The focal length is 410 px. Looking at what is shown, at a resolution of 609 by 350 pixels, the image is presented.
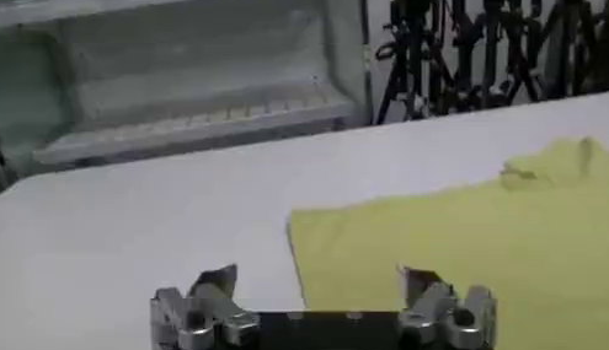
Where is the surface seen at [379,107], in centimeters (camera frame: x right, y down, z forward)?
(29.5, -26.8, 161.8)

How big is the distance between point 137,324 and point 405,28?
1.228 m

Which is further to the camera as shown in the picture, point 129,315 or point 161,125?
point 161,125

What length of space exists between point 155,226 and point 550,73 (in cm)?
154.3

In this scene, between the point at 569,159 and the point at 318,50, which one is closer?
the point at 569,159

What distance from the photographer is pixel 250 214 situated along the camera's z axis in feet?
1.703

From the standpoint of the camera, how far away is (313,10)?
1.417 m

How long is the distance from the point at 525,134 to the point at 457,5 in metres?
0.773

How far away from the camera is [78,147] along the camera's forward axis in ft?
3.642

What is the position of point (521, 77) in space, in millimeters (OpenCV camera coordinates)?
(777, -349, 1475)

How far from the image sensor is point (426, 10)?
119.1 centimetres

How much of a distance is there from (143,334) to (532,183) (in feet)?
1.509

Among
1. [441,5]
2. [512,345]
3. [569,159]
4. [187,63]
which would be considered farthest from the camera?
[187,63]

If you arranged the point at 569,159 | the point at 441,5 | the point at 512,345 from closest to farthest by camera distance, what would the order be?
the point at 512,345, the point at 569,159, the point at 441,5

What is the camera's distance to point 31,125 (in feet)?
3.739

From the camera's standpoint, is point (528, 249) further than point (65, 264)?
No

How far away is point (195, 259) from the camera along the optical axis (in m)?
0.438

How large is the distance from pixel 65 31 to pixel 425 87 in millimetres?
1200

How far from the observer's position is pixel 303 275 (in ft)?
1.277

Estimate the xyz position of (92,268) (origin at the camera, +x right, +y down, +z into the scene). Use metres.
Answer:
(-0.237, 0.104, 0.444)

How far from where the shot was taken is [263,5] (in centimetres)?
139.0

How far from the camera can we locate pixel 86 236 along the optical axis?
511mm

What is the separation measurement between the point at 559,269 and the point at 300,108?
89.0 centimetres
